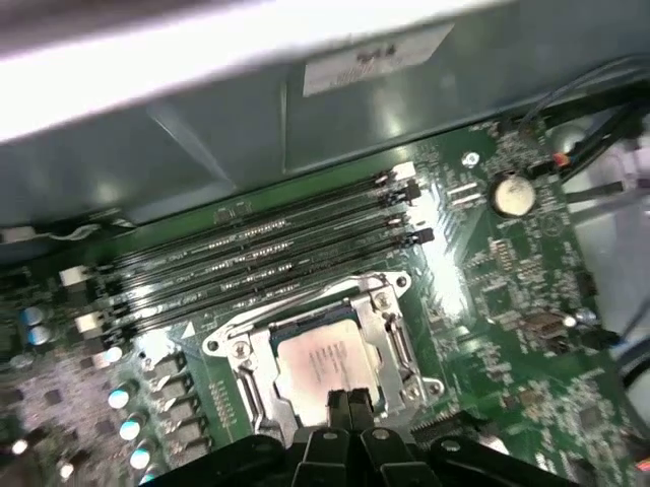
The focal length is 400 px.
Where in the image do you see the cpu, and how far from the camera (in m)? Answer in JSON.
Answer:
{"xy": [325, 363], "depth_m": 0.187}

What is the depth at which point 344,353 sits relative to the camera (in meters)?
0.188

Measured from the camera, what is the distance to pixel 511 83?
0.148 m

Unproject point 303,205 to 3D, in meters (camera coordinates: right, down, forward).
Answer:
(-0.010, -0.021, 0.190)

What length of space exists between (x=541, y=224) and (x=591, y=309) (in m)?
0.052

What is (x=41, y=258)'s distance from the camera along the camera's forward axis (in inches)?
7.15

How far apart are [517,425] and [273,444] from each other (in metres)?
0.160

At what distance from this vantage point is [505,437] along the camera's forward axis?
0.674ft

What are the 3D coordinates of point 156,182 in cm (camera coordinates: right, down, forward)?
(-5.6, -2.3, 13.5)

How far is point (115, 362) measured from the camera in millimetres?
185

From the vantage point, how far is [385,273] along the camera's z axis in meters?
0.196

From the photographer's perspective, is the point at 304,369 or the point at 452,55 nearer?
the point at 452,55

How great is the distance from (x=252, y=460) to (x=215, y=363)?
101 millimetres

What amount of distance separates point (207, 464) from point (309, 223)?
0.388 ft

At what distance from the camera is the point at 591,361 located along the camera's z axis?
21.0cm

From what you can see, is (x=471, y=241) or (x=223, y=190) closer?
(x=223, y=190)

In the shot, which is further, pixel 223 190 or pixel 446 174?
pixel 446 174

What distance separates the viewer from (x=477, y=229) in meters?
0.202
